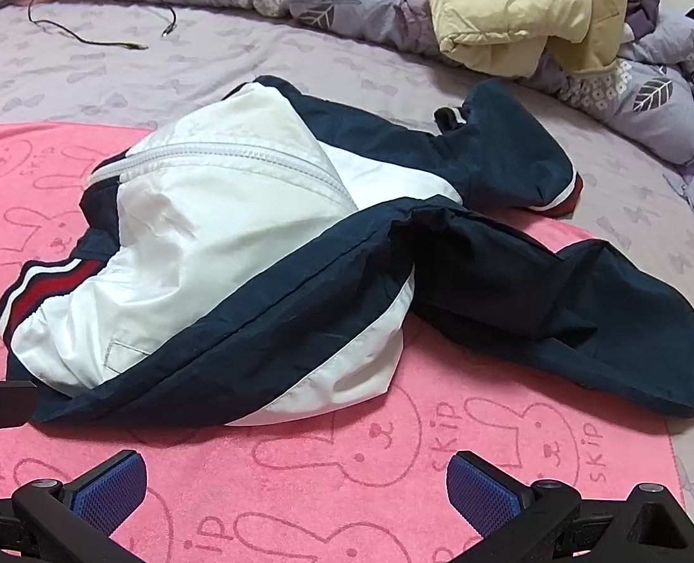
> depth check: the spot at x=396, y=344 vs the spot at x=255, y=561, which is farther
Reply in plain English.
Of the spot at x=396, y=344 and the spot at x=255, y=561, the camera is farther from the spot at x=396, y=344.
> What's the 3D distance the spot at x=255, y=561 to the spot at x=409, y=466 in m? Reply in plain English.
Measured in 3D, the distance from the spot at x=255, y=561 to the spot at x=409, y=466 is 0.109 m.
> From this vantage point, how far off is the spot at x=249, y=223 in m? Reply in plain English.
Measured from the camera, the spot at x=249, y=223 is 0.262 m away.
> Is the spot at x=0, y=220 in front of the spot at x=507, y=530, as seen from the camera? (Y/N)
N
> So how far away from us is the spot at x=409, y=466 in this picture in m? Reply in plain English.
The distance between the lens and the spot at x=409, y=466 is 0.268 m.
> How far is the spot at x=396, y=344 away from the spot at x=447, y=429 in m? Reply in plain English.
The real-world distance between the spot at x=396, y=344 and the spot at x=447, y=429 is approximately 0.066 m.
> How far away does the spot at x=447, y=429 sit from the point where this was shot in m? Reply in plain English.
The estimated depth of the spot at x=447, y=429 from the camera is 0.293 m.
> How distant is the spot at x=0, y=220 from the spot at x=507, y=530 in m? Reply in plain English.
In the real scene, the spot at x=507, y=530 and the spot at x=0, y=220 are separated by 0.428 m, point to point.
